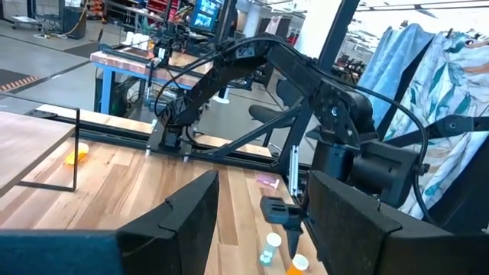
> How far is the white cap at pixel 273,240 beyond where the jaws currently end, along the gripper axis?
around 0.267 m
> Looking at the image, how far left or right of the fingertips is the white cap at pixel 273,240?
0.040 m to the right
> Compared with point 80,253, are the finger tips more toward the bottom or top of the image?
top
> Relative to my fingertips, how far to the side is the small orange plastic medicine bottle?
0.096 m to the right
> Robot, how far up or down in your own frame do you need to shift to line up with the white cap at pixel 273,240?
0.274 m down
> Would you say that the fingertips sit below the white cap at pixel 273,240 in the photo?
no
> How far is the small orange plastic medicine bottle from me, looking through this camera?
around 0.464 m
